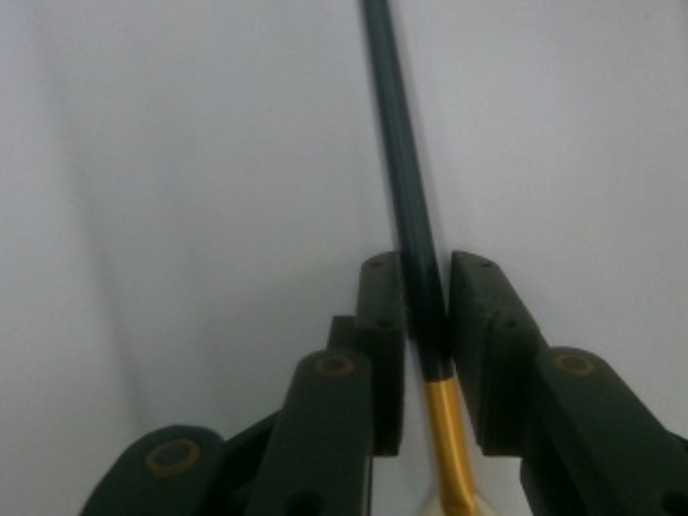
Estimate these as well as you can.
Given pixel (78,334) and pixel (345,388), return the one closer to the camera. Comparing how far pixel (78,334) and pixel (345,388) are from the camera, the nearer is pixel (345,388).
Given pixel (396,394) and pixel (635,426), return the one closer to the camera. Comparing how far pixel (396,394) and pixel (635,426) are from the camera, the nearer is pixel (635,426).
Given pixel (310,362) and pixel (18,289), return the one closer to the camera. Comparing how far pixel (310,362) and pixel (18,289) are from the camera, the nearer is pixel (310,362).
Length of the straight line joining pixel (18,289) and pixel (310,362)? Pixel (18,289) and pixel (310,362) are 8.8 centimeters apart.
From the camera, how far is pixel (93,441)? Pixel (93,441) appears at a camera distance of 12.0 centimeters.
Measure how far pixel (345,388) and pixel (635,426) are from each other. The estimated distance from pixel (635,426) to pixel (345,388) is 3.5 centimeters.
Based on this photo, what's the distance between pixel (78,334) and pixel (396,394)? The distance from pixel (78,334) to pixel (396,394) is 8.5 centimeters.
